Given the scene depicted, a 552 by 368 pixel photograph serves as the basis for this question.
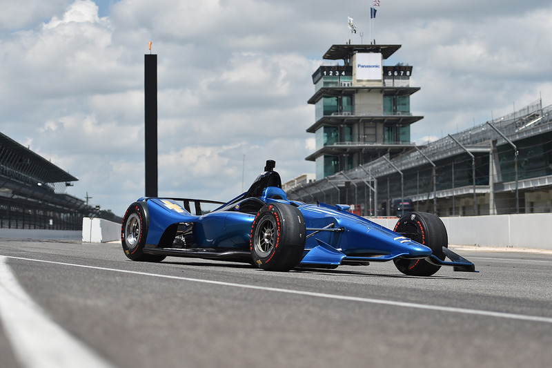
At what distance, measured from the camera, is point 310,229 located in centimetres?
834

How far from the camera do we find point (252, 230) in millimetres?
8562

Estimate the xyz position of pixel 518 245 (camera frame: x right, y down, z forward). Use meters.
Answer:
(8.10, 2.05, 23.14)

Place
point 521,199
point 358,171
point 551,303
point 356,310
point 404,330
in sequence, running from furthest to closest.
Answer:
point 358,171, point 521,199, point 551,303, point 356,310, point 404,330

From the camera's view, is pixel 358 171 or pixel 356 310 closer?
pixel 356 310

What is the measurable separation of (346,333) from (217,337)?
64cm

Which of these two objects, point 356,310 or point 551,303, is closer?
point 356,310

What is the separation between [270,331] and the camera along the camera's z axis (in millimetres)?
3301

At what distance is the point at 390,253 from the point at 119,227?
27950 mm

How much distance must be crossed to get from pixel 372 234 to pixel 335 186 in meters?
39.7

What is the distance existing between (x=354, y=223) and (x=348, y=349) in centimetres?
552

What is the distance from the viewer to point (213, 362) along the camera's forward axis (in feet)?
8.49

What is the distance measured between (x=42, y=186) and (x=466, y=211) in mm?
37651

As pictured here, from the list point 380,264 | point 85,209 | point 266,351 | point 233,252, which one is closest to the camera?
point 266,351

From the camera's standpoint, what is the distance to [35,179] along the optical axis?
2420 inches

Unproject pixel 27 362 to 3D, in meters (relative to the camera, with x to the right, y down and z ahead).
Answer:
(-0.89, 0.64, 2.48)

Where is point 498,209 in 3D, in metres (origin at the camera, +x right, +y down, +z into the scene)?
(9.81, 1.13, 30.53)

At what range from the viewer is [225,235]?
9266 millimetres

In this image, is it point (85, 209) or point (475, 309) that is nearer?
point (475, 309)

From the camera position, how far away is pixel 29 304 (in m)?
3.88

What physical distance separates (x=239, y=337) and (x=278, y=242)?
4.82m

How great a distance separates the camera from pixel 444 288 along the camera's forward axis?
21.0 feet

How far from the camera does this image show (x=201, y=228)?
31.8 feet
